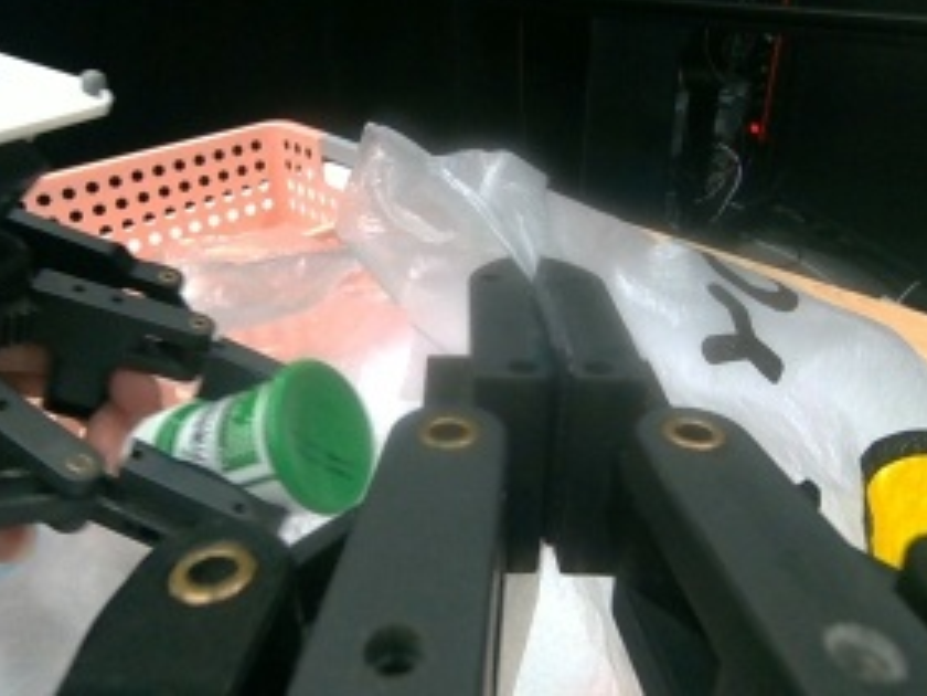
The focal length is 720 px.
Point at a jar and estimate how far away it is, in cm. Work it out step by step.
Position in the image: (273, 435)
Edges: (240, 485), (297, 362)
Size in pixels = sqrt((297 - 240)**2 + (485 - 362)**2) = 136 px
True size ~ 3.1 cm
Distance from the camera = focal length * true size / size in pixels = 720 * 3.1 / 136 = 16.4 cm
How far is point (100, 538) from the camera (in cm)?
29.8
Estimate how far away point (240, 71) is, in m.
1.26
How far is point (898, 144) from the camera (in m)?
1.61
